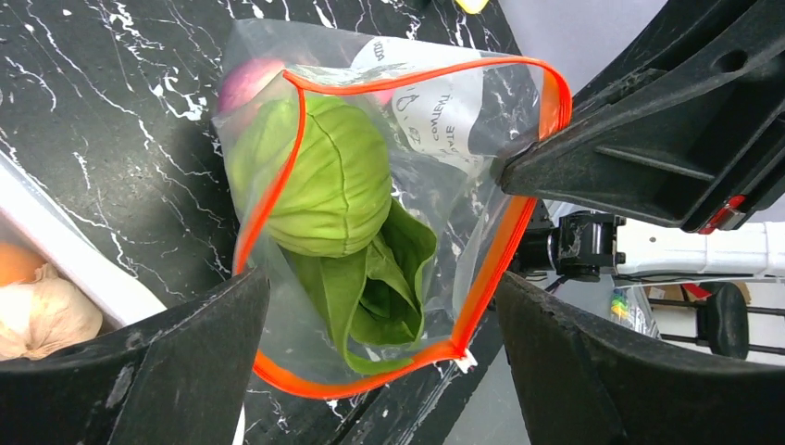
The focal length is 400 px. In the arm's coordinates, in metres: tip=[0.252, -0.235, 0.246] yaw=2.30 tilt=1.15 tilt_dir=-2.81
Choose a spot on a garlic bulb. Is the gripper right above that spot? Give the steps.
Garlic bulb: pixel (50, 317)
Going straight down, the gripper lands at: (198, 276)
Gap right in the picture ≈ -0.094 m
Gap up in the picture ≈ -0.019 m
Picture right, in the arm's axes = (cos(yaw), sin(yaw)) = (cos(2.30), sin(2.30)) = (-0.666, 0.746)
Picture up, in the arm's axes = (-sin(yaw), cos(yaw)) = (-0.746, -0.666)
Move = gap right × picture right + gap up × picture up = -0.094 × (-0.666, 0.746) + (-0.019) × (-0.746, -0.666) = (0.077, -0.057) m
Goal = tip + move = (0.252, -0.235) + (0.077, -0.057) = (0.329, -0.292) m
Distance to move = √(0.077² + (-0.057)²) = 0.096 m
Lined up (within 0.02 m)? 0.096 ≥ 0.02, so no
